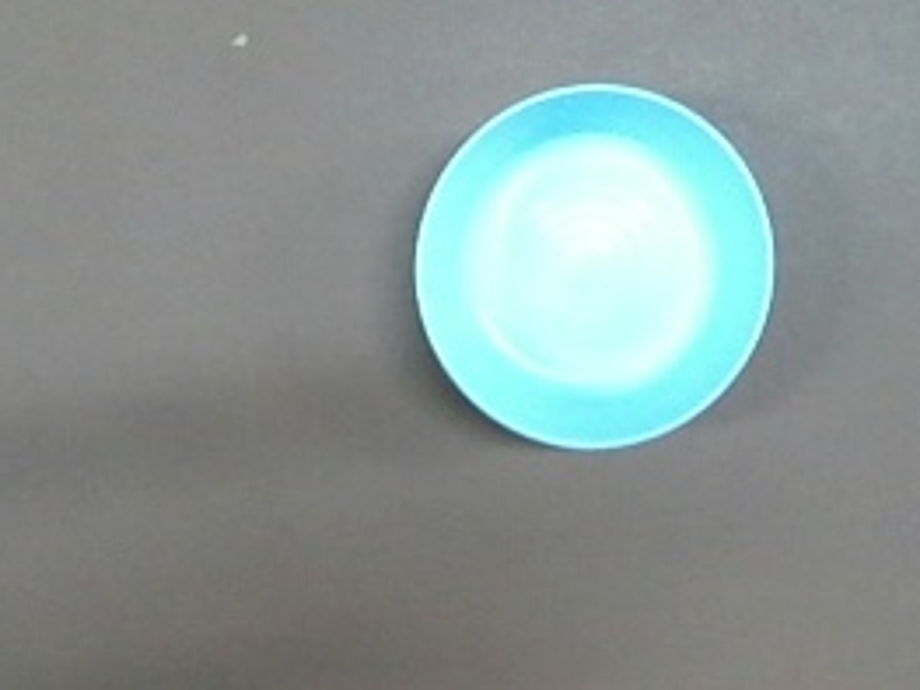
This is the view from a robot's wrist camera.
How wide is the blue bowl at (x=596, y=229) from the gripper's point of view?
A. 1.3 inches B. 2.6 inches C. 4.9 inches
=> C
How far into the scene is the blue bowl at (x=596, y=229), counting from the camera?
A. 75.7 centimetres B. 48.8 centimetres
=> B
